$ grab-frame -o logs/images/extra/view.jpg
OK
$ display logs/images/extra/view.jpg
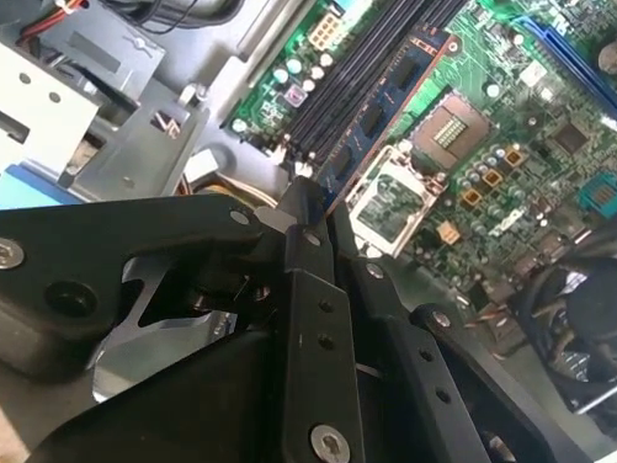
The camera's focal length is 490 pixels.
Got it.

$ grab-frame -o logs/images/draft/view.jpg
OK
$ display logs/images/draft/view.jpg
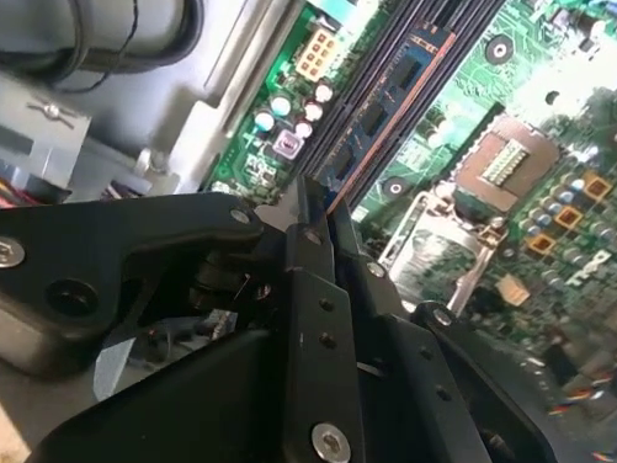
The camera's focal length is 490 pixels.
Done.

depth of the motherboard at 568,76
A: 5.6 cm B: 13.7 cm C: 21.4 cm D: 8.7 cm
C
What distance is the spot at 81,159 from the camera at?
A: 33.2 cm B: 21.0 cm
B
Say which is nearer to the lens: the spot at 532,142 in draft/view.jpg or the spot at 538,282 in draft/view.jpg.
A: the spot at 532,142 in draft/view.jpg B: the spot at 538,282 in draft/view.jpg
A
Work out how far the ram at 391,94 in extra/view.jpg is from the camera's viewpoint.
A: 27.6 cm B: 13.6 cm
B
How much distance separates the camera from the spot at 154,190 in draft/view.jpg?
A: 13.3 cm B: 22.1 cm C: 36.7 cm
B
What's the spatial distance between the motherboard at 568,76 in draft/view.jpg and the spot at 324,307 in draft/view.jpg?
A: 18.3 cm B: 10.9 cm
A
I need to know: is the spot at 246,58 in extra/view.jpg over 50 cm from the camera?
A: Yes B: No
B
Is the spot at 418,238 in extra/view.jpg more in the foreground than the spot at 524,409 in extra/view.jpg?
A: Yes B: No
B
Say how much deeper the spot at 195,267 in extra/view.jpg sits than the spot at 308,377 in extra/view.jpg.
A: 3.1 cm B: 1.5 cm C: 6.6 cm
A
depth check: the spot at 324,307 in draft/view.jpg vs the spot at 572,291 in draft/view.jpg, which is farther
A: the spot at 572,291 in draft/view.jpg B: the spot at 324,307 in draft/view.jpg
A
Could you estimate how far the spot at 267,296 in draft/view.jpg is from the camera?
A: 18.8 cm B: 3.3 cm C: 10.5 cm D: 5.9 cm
C
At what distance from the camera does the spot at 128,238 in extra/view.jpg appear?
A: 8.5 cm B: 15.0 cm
A
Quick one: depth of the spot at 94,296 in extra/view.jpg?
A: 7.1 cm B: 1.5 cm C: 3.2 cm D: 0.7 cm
A
